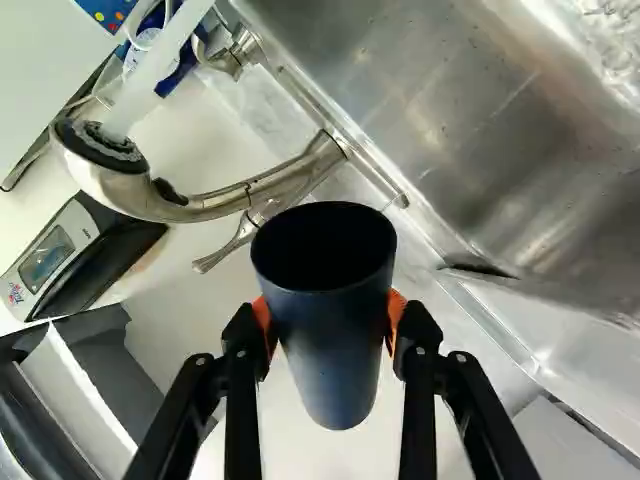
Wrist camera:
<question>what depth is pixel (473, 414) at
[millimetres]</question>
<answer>Somewhere near 98 millimetres.</answer>
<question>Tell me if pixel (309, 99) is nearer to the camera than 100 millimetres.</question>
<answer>no</answer>
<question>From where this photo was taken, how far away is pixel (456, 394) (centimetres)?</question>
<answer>Depth: 11.1 centimetres.</answer>
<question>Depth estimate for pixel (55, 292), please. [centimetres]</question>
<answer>39.9 centimetres from the camera.</answer>
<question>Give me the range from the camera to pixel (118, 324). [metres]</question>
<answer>Approximately 0.461 metres.</answer>
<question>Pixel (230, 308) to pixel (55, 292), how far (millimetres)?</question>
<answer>About 289 millimetres apart.</answer>
